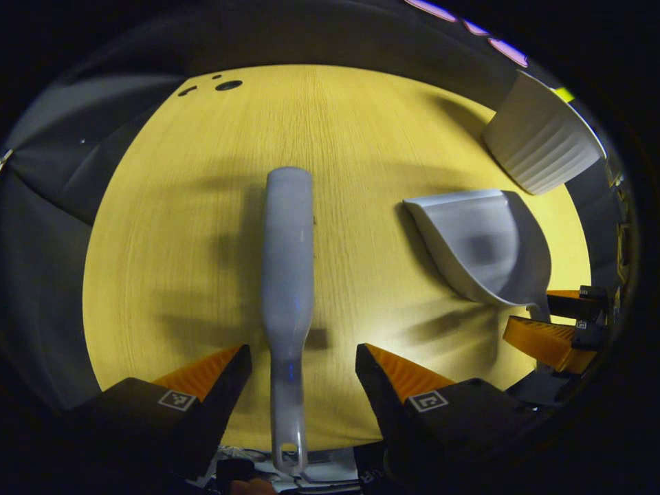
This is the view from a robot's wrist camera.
- What's the distance to the yellow table at column 188, row 227 from the camera position? Use a full sentence.
- The camera depth at the yellow table at column 188, row 227 is 19.7 centimetres.
- Which is farther away in this picture, point column 181, row 246 or point column 329, row 111? Use a full sentence.
- Between point column 329, row 111 and point column 181, row 246, the one that lies farther from the camera is point column 329, row 111.
- Estimate the extra distance from the camera to point column 367, row 291 compared with point column 216, row 398. Use a full sentence.
- The extra depth of point column 367, row 291 over point column 216, row 398 is 13.5 centimetres.
- How far away from the viewer does point column 378, row 119 sit? Use a full sentence.
- Looking through the camera, point column 378, row 119 is about 27.6 centimetres away.
- Could you work out the distance between the yellow table at column 188, row 227 and point column 378, row 119? Use a full sentence.
- The yellow table at column 188, row 227 and point column 378, row 119 are 31.0 centimetres apart.
